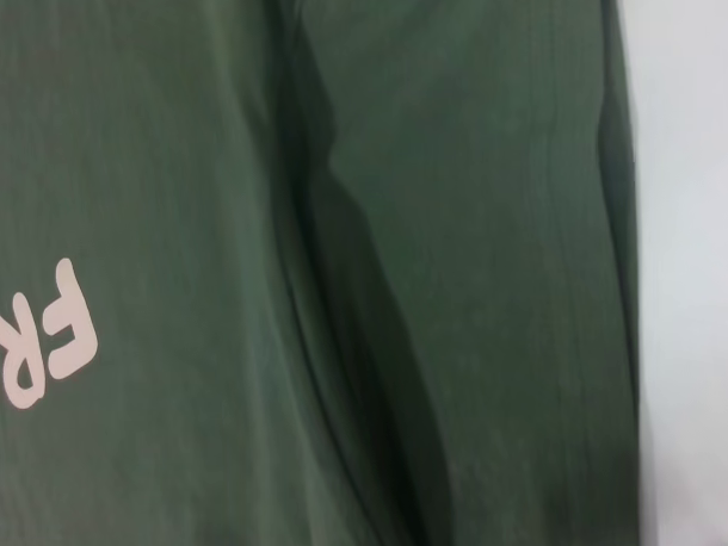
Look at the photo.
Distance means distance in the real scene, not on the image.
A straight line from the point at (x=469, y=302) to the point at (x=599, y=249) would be 4.0cm long.
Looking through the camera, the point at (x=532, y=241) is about 20.0cm away.
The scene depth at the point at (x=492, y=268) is 20.6cm.
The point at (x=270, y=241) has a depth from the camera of 22.6cm.
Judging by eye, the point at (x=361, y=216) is 23.0cm from the camera.
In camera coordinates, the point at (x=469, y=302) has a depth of 21.0cm.
